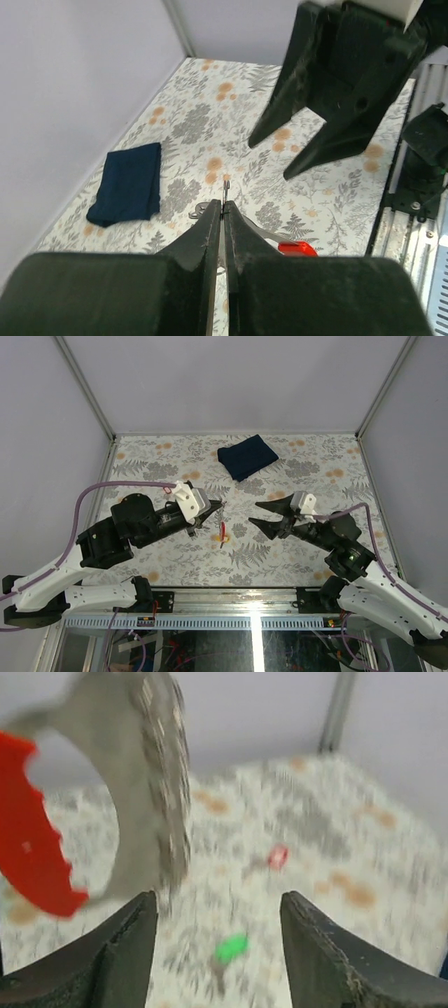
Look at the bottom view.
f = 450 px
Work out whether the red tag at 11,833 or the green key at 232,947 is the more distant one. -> the green key
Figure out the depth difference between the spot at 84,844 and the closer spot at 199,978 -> ~6 inches
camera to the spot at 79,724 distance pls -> ~7 inches
